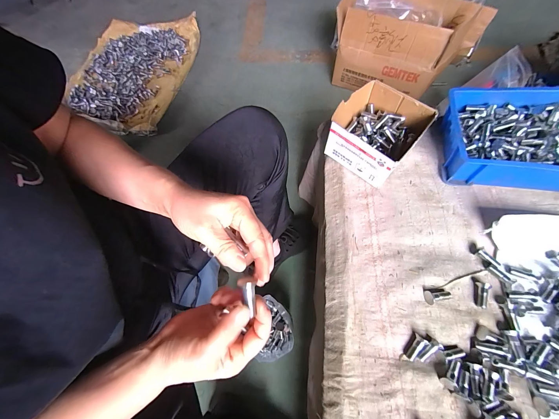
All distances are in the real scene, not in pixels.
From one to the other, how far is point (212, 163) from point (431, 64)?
0.864 metres

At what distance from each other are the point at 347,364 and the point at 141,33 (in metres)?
1.652

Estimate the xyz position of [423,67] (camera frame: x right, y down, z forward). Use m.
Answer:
(0.494, -0.487, 0.844)

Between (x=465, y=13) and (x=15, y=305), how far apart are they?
137.8cm

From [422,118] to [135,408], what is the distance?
1.875 feet

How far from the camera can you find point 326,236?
43.5 centimetres

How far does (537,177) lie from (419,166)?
173 mm

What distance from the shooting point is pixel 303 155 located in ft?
2.897

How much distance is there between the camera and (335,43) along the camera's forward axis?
1.155 meters

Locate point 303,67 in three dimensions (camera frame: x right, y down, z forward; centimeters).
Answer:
(11.0, -65.8, 114.1)

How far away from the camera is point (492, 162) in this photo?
386mm

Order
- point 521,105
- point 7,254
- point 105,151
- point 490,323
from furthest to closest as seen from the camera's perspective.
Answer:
1. point 521,105
2. point 490,323
3. point 105,151
4. point 7,254

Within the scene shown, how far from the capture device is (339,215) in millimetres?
434

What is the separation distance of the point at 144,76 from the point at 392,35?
1041 mm

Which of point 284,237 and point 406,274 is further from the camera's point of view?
point 284,237

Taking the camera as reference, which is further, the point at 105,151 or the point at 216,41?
the point at 216,41

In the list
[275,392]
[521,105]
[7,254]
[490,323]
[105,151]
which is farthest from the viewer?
[275,392]

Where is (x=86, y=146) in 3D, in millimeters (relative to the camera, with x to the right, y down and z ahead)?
(-215, -71, 274)

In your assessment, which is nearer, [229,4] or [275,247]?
[275,247]

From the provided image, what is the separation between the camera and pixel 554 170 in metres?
0.376

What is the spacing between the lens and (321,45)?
1.209 meters

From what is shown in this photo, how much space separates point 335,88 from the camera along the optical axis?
103.4cm

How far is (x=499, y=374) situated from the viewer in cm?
31.9
